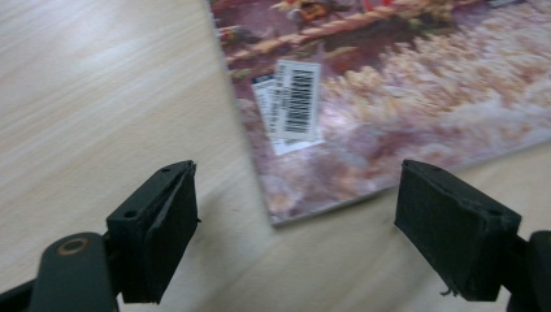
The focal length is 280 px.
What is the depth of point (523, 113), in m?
0.116
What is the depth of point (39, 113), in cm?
12.8
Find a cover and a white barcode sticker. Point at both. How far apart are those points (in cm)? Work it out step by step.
Cover: at (377, 82), depth ~ 12.4 cm
White barcode sticker: at (296, 74), depth ~ 13.2 cm
Gap in the image plane ~ 3.5 cm
Depth gap = 13.2 - 12.4 = 0.8 cm
Total distance = sqrt(gap in the image plane**2 + depth gap**2) = sqrt(3.5**2 + 0.8**2) = 3.6 cm
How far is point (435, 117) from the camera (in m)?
0.116
